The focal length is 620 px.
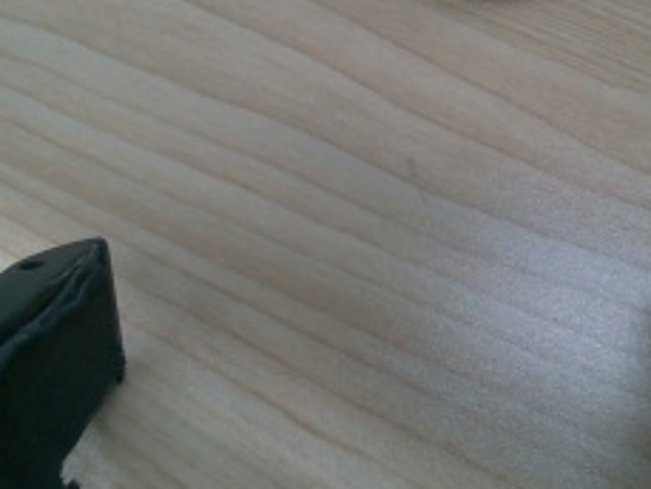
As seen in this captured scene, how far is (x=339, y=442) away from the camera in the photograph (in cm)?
9.4

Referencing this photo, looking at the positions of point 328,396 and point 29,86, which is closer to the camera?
point 328,396

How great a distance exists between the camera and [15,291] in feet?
0.23

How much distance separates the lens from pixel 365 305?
102 mm

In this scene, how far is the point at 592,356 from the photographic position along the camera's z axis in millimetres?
96

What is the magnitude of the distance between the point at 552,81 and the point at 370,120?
0.122 ft

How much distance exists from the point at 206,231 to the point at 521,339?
0.06 metres

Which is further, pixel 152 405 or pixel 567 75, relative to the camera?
pixel 567 75

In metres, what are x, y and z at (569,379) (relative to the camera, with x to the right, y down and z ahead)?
(0.038, 0.021, 0.095)

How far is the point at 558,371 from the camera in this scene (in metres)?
0.10

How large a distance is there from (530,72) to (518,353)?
57 millimetres

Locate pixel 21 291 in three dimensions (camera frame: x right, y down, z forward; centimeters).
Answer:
(-3.3, 0.5, 7.0)

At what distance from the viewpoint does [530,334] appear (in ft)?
0.32

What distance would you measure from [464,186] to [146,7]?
0.252ft

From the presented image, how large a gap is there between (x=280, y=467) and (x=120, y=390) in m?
0.03

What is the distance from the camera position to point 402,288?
4.03 inches

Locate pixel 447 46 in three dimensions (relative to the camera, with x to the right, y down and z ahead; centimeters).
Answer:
(2.5, -4.0, 12.2)

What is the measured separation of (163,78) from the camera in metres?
0.12

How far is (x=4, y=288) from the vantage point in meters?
0.07

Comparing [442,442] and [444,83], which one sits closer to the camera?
[442,442]

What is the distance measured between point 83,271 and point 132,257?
3.1 cm
